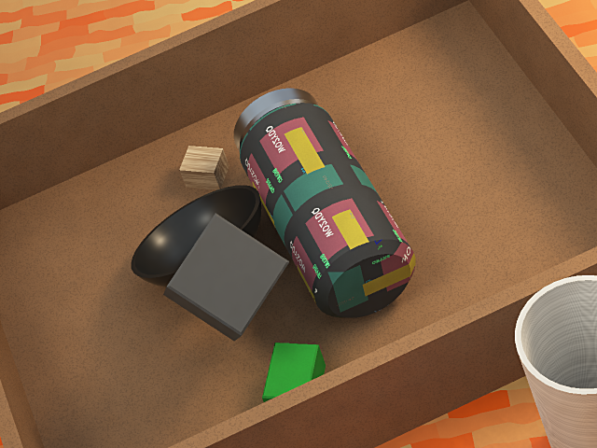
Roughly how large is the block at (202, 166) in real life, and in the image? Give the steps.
Actual size ≈ 3.0 cm
Opposite edges: (181, 165), (227, 169)
Apparent size = √((227 - 181)² + (169 - 165)²) = 46 px
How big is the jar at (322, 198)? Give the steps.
Actual size ≈ 15.8 cm
Opposite edges: (266, 94), (381, 308)
Apparent size = √((381 - 266)² + (308 - 94)²) = 243 px
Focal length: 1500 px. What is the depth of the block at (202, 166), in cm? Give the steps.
Distance from the camera = focal length · actual size / apparent size = 1500 · 3.0 / 46 = 97.8 cm
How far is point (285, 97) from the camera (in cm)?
94.5
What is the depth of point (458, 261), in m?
0.915
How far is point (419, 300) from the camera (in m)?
0.904
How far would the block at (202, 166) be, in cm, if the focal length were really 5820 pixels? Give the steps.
Distance from the camera = focal length · actual size / apparent size = 5820 · 3.0 / 46 = 379.6 cm
